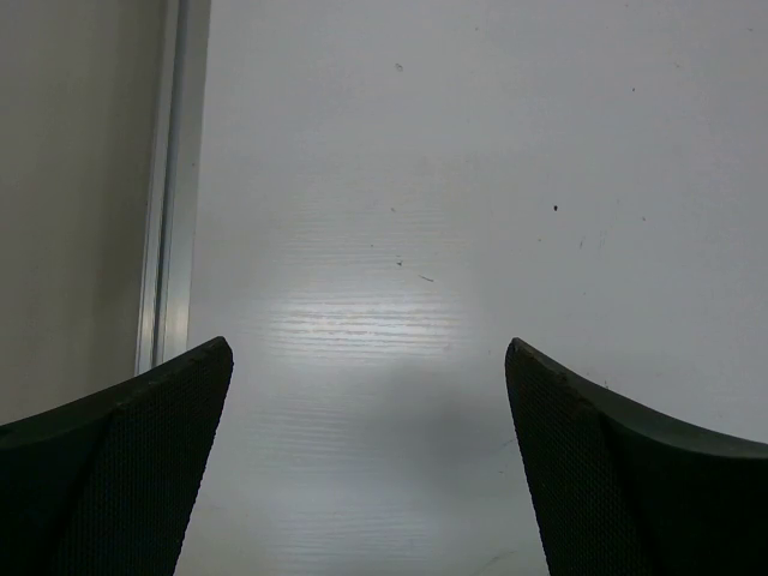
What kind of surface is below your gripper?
A plain, pale, slightly shiny flat surface
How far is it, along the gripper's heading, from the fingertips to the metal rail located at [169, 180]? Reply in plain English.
The fingertips would draw even with the metal rail located at [169, 180] after a forward move of 21.8 cm.
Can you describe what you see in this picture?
Your two dark, textured gripper fingers are over a bare, pale surface with small dark marks and scratches, and a metallic strip runs along its left side.
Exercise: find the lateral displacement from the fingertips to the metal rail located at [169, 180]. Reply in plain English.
Measured sideways from the fingers, the position of the metal rail located at [169, 180] is 16.4 cm left.
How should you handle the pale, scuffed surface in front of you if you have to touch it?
Touch it lightly and avoid dragging your fingertips, so you don't add more scratches.
